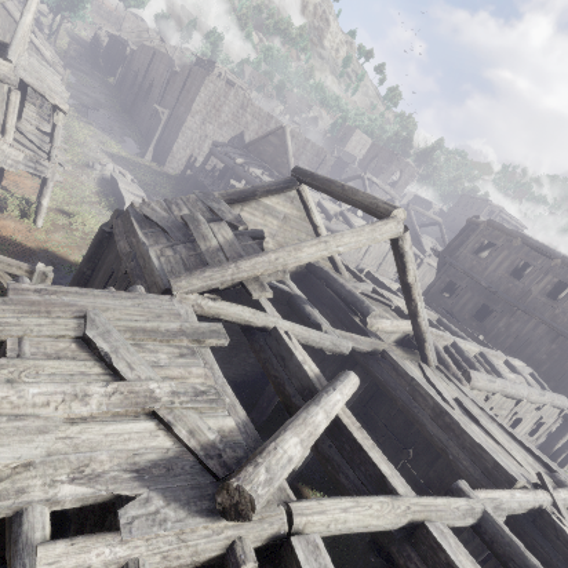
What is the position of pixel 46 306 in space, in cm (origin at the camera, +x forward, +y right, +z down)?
(617, -350, 34)

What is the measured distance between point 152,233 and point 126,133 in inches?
1579

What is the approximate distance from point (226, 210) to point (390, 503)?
7802 millimetres

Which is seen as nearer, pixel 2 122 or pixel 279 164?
pixel 2 122

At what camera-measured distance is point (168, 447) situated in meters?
4.69

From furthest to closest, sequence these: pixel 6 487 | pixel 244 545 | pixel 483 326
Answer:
1. pixel 483 326
2. pixel 244 545
3. pixel 6 487

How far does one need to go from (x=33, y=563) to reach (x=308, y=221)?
41.3 ft

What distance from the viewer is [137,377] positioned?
5.40 metres

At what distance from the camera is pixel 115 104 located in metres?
54.8

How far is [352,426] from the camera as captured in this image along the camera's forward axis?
284 inches

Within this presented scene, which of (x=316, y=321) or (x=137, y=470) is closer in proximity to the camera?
(x=137, y=470)

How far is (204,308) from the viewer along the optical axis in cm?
836

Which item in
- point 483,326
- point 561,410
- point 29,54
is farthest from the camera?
point 29,54

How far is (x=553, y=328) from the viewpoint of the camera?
71.7 feet

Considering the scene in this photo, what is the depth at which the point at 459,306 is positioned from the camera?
2538 centimetres

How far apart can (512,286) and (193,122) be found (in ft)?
98.7

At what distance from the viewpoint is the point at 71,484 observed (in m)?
3.84

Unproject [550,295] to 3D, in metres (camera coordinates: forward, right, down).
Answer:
(24.50, 13.78, 0.77)

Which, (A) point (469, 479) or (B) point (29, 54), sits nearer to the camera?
(A) point (469, 479)

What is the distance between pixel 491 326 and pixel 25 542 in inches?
954

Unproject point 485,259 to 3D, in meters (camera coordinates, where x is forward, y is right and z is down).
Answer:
(25.25, 10.77, -1.15)

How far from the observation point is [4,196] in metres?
20.4

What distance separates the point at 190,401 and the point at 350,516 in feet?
7.66
